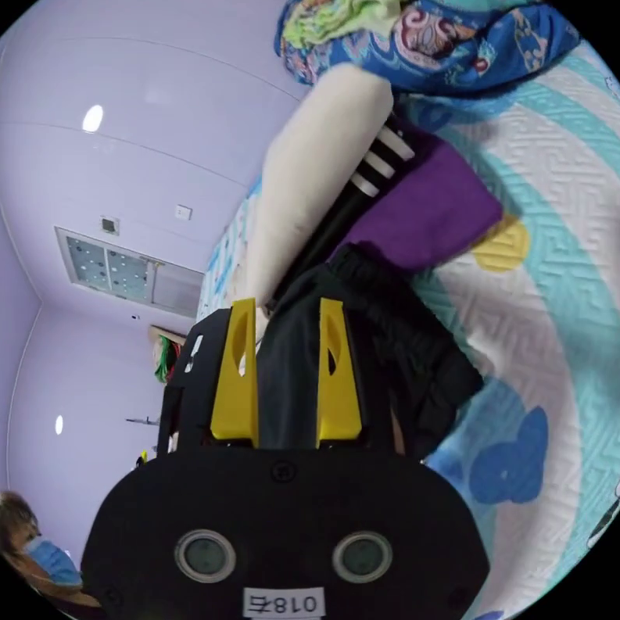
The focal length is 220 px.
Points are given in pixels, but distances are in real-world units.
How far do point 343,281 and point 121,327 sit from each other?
3.300 metres

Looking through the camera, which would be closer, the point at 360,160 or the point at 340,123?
the point at 340,123

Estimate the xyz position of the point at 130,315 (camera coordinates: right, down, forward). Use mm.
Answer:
(-2145, 80, 2106)

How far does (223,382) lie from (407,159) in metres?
0.217

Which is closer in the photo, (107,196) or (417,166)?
(417,166)

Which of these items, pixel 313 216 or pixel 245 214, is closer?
pixel 313 216

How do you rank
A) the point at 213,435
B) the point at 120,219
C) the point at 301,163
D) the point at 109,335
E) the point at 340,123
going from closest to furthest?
the point at 213,435, the point at 340,123, the point at 301,163, the point at 120,219, the point at 109,335

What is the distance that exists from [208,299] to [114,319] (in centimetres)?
212.7

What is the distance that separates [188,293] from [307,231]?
2.038m

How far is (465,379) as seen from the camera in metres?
0.145

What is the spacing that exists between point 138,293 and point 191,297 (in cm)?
58.4

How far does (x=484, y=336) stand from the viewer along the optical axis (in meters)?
0.151

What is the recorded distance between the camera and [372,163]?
16.4 cm

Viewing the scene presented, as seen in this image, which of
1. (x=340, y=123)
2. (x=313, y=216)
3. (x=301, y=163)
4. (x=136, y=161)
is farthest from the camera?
(x=136, y=161)

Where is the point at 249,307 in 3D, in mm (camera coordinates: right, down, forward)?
(-30, -1, 108)

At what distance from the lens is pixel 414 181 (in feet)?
0.542

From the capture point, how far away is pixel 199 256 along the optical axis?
149.6 cm

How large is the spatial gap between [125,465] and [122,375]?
1.130m

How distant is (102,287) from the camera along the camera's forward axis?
1632 millimetres

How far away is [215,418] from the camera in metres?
0.061

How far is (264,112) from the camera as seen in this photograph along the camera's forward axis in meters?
0.769

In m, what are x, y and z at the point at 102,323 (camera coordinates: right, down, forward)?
(-2.737, 0.199, 2.129)

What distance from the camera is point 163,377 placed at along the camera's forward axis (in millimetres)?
2213
